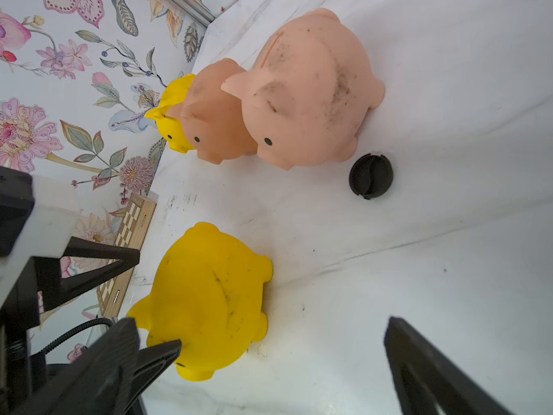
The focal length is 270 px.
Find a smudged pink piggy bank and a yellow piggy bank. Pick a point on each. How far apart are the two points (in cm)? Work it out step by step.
Smudged pink piggy bank: at (308, 90), depth ≈ 18.5 cm
Yellow piggy bank: at (202, 304), depth ≈ 19.8 cm
Offset across the image ≈ 16.3 cm
Depth offset = 19.8 - 18.5 = 1.3 cm
Straight-line distance = √(offset across the image² + depth offset²) = √(16.3² + 1.3²) = 16.4 cm
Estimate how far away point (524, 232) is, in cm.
14.3
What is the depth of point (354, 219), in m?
0.221
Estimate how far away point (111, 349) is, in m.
0.081
